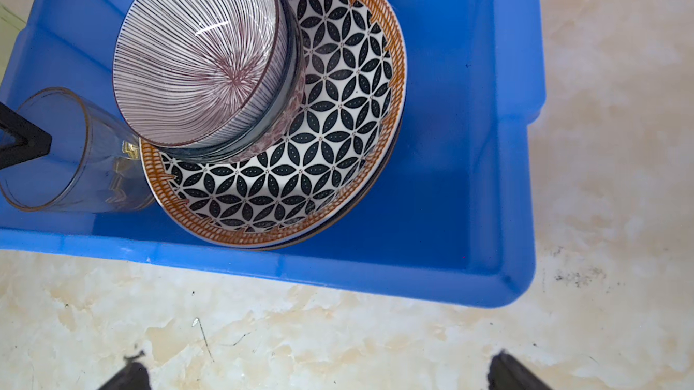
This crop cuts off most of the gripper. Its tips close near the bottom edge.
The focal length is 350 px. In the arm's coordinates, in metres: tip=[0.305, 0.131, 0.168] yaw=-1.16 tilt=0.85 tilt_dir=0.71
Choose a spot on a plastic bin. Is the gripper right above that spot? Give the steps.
Plastic bin: pixel (434, 239)
Where the gripper would land: (389, 334)
Offset right in the picture ≈ 0.036 m
Offset up in the picture ≈ 0.057 m
Picture right, in the arm's axes = (cos(yaw), sin(yaw)) = (cos(-1.16), sin(-1.16)) = (0.399, -0.917)
Picture up, in the arm's axes = (-sin(yaw), cos(yaw)) = (0.917, 0.399)
Move = offset right × picture right + offset up × picture up = 0.036 × (0.399, -0.917) + 0.057 × (0.917, 0.399) = (0.067, -0.010) m
Target = tip + move = (0.305, 0.131) + (0.067, -0.010) = (0.372, 0.121) m
Distance to move = √(0.067² + (-0.010)²) = 0.068 m
Lined up (within 0.02 m)? 0.068 ≥ 0.02, so no
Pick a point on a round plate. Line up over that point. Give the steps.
Round plate: pixel (258, 202)
Where the gripper would land: (389, 334)
Offset right in the picture ≈ -0.081 m
Offset up in the picture ≈ 0.083 m
Picture right, in the arm's axes = (cos(yaw), sin(yaw)) = (cos(-1.16), sin(-1.16)) = (0.399, -0.917)
Picture up, in the arm's axes = (-sin(yaw), cos(yaw)) = (0.917, 0.399)
Move = offset right × picture right + offset up × picture up = -0.081 × (0.399, -0.917) + 0.083 × (0.917, 0.399) = (0.044, 0.107) m
Target = tip + move = (0.305, 0.131) + (0.044, 0.107) = (0.349, 0.238) m
Distance to move = √(0.044² + 0.107²) = 0.116 m
Lined up before moving (within 0.02 m)? 0.116 ≥ 0.02, so no
